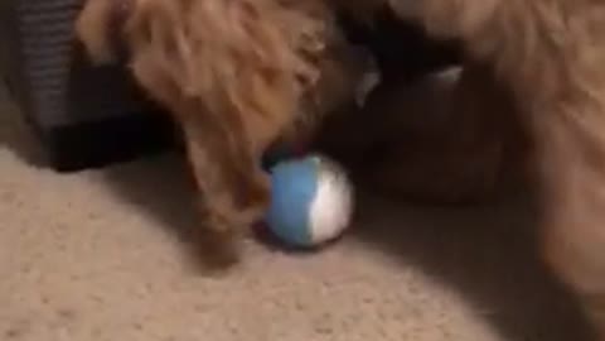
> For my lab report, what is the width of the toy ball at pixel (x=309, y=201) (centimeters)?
7.5cm
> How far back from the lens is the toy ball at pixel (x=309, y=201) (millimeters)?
1884mm
